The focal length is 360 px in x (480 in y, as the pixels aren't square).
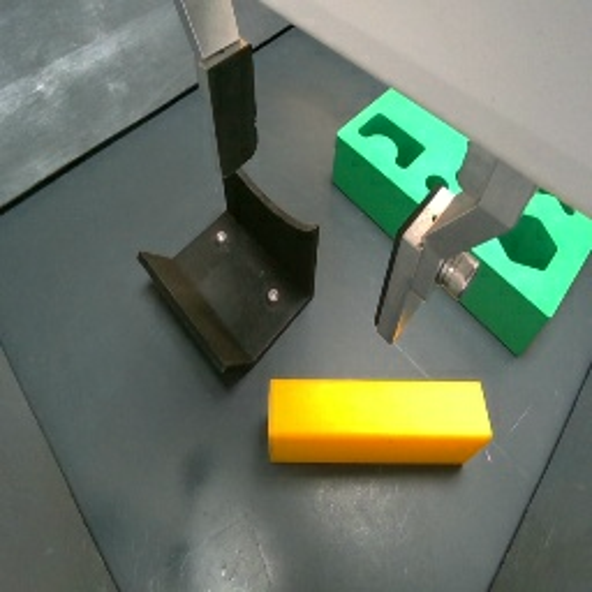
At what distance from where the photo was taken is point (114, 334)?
325mm

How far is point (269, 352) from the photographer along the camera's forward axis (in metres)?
0.319

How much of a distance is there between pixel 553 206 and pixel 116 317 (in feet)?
1.347

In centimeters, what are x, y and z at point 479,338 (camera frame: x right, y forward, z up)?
(17.3, 32.7, -2.9)

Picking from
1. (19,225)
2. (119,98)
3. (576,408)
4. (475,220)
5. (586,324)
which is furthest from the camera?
(119,98)

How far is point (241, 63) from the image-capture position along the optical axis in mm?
161

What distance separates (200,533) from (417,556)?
0.154m

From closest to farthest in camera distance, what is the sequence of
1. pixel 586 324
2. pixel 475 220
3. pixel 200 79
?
1. pixel 475 220
2. pixel 200 79
3. pixel 586 324

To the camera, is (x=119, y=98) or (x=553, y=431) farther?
(x=119, y=98)

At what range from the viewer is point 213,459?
0.915 ft

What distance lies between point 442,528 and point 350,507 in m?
0.067

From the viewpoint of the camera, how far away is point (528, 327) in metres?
0.297

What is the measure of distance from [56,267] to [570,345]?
49.1 cm

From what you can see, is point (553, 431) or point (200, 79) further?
point (553, 431)

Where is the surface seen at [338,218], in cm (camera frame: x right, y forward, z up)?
(5.3, 38.8, 6.3)

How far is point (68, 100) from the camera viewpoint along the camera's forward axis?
410mm

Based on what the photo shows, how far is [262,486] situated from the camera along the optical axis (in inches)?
10.64

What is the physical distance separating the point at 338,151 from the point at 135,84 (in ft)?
0.869

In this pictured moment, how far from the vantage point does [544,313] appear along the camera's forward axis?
0.280 m

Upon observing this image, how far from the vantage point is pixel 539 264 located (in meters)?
0.328

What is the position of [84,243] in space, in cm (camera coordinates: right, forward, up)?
(-21.2, 37.0, 4.0)

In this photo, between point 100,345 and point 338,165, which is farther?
point 338,165

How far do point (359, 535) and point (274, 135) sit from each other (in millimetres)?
345
